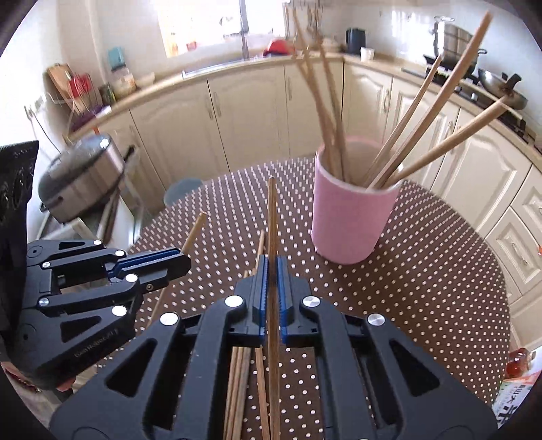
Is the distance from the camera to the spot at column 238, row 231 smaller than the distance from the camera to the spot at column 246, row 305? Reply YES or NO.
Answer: NO
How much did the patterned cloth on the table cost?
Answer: I can't tell its price from the photo.
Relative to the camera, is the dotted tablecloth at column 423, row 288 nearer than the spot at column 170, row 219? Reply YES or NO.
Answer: YES
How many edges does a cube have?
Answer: Twelve edges
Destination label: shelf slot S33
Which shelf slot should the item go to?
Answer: Slot S33
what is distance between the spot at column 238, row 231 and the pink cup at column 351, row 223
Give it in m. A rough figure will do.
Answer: Roughly 0.14m
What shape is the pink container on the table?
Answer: It is roughly a cylinder, open at the top.
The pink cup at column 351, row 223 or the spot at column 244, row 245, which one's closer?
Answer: The pink cup at column 351, row 223
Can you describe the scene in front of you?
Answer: I see a kitchen with pale cabinets along the walls and a table covered by a dark cloth with light dots. A pink container holding several wooden sticks stands on the table, and more sticks lie on the cloth. Black gripper parts reach in from the bottom and left of the view.
